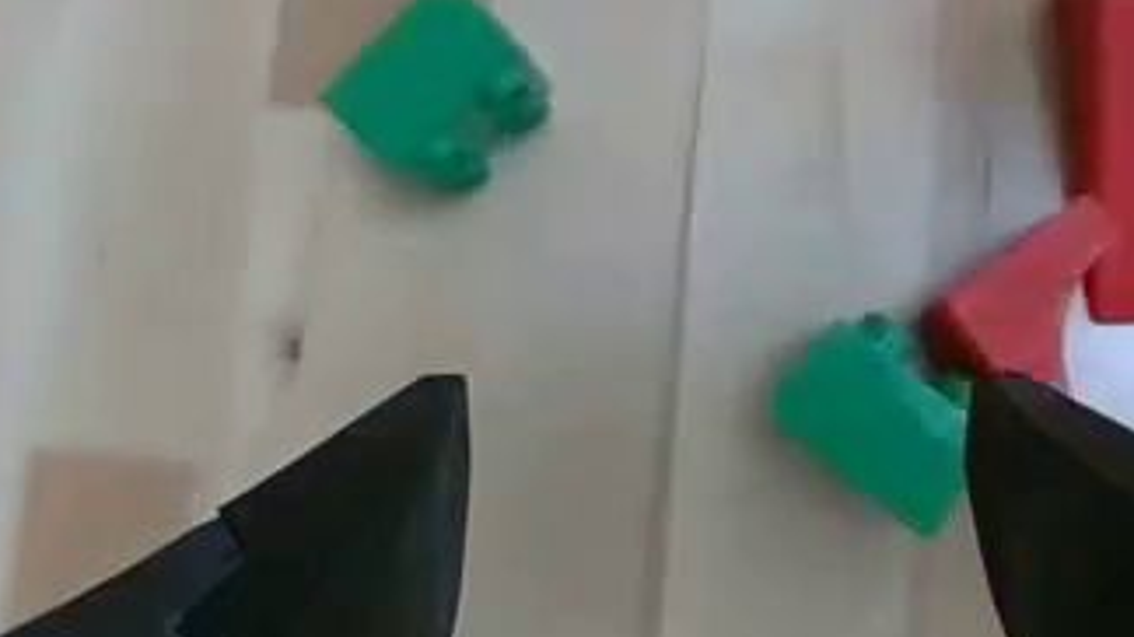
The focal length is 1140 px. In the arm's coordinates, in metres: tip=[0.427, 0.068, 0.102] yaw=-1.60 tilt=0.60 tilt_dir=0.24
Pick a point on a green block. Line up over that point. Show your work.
Green block: at (873, 428)
Where the gripper would land: (752, 453)
Offset right in the picture ≈ 0.020 m
Offset up in the picture ≈ 0.003 m
Picture right, in the arm's axes = (cos(yaw), sin(yaw)) = (cos(-1.60), sin(-1.60)) = (-0.029, -1.000)
Picture up, in the arm's axes = (-sin(yaw), cos(yaw)) = (1.000, -0.029)
Move = offset right · picture right + offset up · picture up = 0.020 · (-0.029, -1.000) + 0.003 · (1.000, -0.029) = (0.002, -0.020) m
Goal = tip + move = (0.427, 0.068) + (0.002, -0.020) = (0.429, 0.048) m
Distance to move = √(0.002² + (-0.020)²) = 0.02010 m
Lined up before the move (within 0.02 m)? 0.02010 ≥ 0.02, so no
